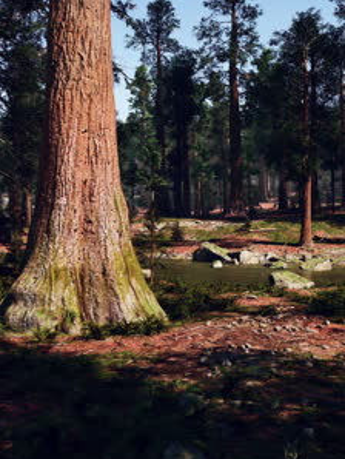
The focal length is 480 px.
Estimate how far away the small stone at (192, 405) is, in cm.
406.2
